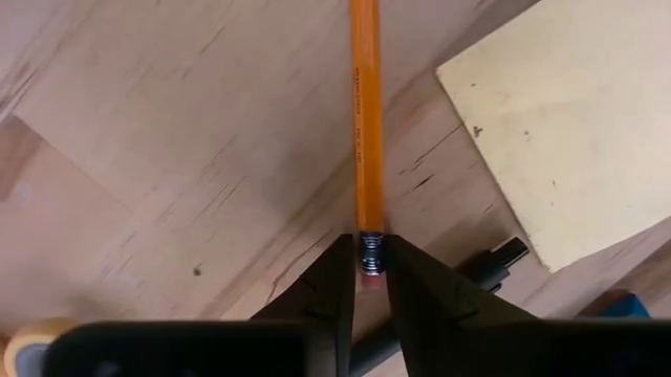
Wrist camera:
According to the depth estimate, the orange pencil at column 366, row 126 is 9.7 cm from the camera.
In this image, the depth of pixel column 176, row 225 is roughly 10.4 cm.
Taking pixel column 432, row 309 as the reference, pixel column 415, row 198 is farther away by 4.0 cm.
